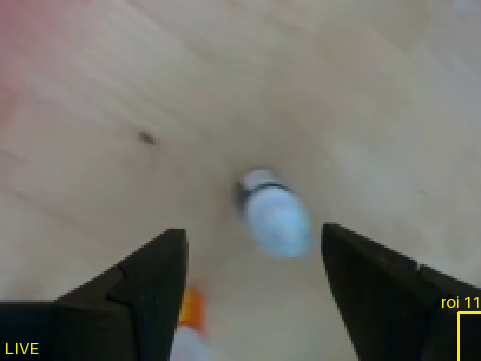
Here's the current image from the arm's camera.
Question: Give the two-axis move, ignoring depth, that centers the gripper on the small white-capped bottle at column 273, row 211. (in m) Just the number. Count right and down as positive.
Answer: (0.007, -0.004)

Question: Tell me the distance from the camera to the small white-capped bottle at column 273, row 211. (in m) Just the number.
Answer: 0.117

